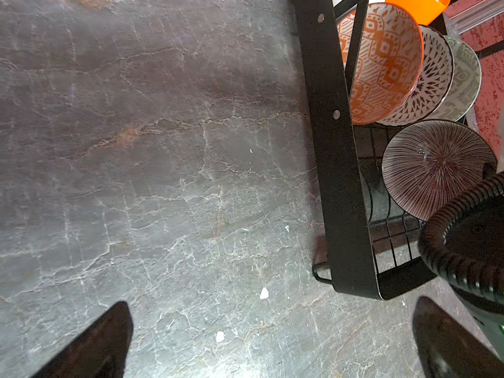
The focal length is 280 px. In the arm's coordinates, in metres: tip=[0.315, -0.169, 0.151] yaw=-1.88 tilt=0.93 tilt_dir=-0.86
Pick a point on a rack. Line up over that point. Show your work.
Rack: at (328, 164)
Where the gripper would land: (155, 278)
Offset right in the picture ≈ 0.139 m
Offset up in the picture ≈ 0.088 m
Picture right, in the arm's axes = (cos(yaw), sin(yaw)) = (cos(-1.88), sin(-1.88)) = (-0.304, -0.953)
Picture up, in the arm's axes = (-sin(yaw), cos(yaw)) = (0.953, -0.304)
Move = offset right * picture right + offset up * picture up = 0.139 * (-0.304, -0.953) + 0.088 * (0.953, -0.304) = (0.042, -0.159) m
Target = tip + move = (0.315, -0.169) + (0.042, -0.159) = (0.357, -0.328) m
Distance to move = sqrt(0.042^2 + (-0.159)^2) = 0.164 m
Already lined up (within 0.02 m)? 0.164 >= 0.02, so no
